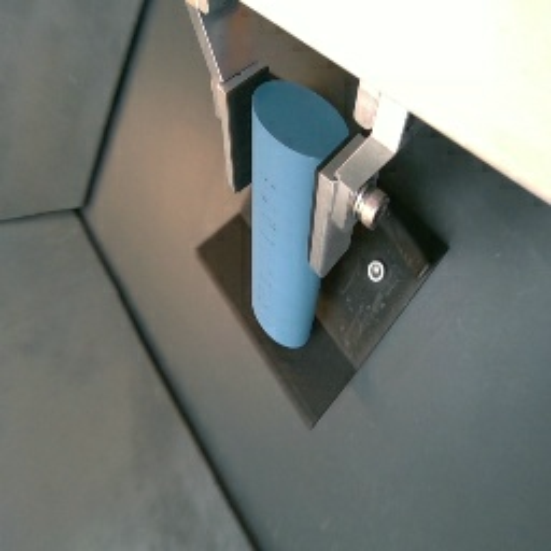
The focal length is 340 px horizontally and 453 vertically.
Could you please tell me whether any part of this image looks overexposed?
Yes, the pale area at the upper right is very bright and looks washed out.
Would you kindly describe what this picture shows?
A blue, rounded bar is positioned between two metal gripper jaws above a dark plate with a screw in it, set against a dark grey surface.
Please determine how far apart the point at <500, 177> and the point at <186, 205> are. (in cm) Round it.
22
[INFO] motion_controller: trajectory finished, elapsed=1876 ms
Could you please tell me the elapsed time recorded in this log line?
The recorded elapsed time is 1876 ms.
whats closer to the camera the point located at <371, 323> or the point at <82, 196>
point located at <371, 323>
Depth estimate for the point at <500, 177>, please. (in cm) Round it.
17
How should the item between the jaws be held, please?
By its sides, gently but firmly.
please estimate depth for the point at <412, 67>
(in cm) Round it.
6
